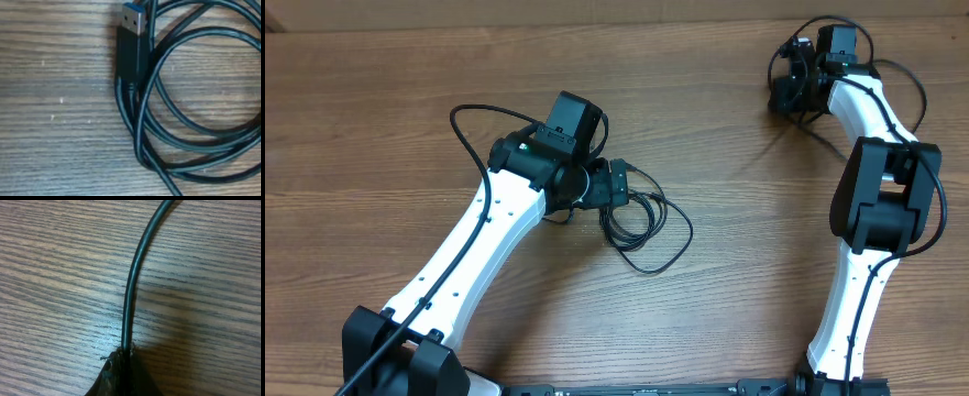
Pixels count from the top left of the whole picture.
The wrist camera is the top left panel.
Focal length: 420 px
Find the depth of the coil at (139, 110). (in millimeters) Roughly 224 mm from the viewpoint.
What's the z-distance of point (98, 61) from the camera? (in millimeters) Approximately 231 mm.
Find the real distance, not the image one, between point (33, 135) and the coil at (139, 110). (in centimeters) Around 6.1 cm.
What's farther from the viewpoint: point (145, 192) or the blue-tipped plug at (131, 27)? Point (145, 192) is the more distant one.
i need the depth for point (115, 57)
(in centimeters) Depth: 23.1 cm.
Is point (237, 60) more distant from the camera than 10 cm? yes
